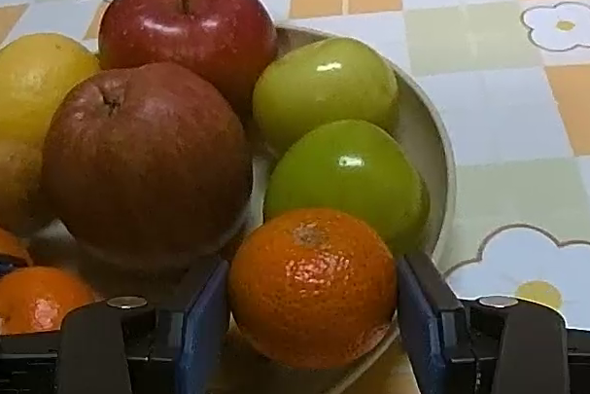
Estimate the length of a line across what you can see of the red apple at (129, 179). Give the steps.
Actual size ~ 6.2 cm
Opposite edges: (62, 222), (235, 112)
Apparent size = sqrt((235 - 62)**2 + (222 - 112)**2) = 205 px
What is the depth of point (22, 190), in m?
0.214
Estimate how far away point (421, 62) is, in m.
0.304
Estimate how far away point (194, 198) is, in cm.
20.1
